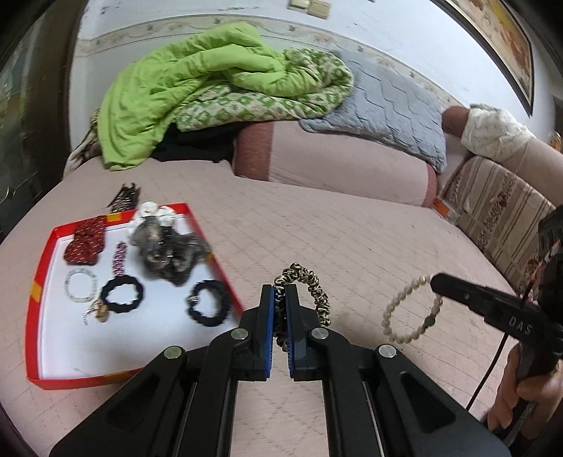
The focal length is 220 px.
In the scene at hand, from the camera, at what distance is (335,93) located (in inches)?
21.31

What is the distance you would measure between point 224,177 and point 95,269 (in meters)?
0.409

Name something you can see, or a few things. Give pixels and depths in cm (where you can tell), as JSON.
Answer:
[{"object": "grey fluffy clip", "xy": [165, 251], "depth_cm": 22.0}, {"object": "red tray", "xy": [42, 281]}, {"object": "green quilt", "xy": [197, 91], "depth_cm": 52.1}, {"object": "dark hair clip", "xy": [125, 199], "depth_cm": 32.1}, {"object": "pink bolster", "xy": [334, 158], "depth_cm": 61.8}, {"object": "bead bracelet", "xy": [81, 285]}]

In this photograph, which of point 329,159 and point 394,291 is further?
point 329,159

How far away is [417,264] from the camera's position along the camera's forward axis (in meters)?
0.402

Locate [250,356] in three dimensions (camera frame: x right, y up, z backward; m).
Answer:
(-0.011, -0.046, -0.071)

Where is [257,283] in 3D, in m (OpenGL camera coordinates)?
(-0.030, -0.065, -0.284)

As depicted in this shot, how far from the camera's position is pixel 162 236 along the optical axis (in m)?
0.226

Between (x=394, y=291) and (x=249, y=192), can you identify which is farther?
(x=249, y=192)

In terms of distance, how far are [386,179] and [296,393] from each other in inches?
27.76

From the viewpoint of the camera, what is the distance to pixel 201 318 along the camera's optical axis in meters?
0.209

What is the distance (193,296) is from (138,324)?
2.93 inches

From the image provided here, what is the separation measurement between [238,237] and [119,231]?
207 mm

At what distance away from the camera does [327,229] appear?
437 millimetres

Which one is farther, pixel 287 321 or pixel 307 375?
pixel 287 321

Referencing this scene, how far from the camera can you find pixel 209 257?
270 millimetres

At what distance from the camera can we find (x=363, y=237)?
444 mm

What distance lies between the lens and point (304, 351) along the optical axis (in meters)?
0.071
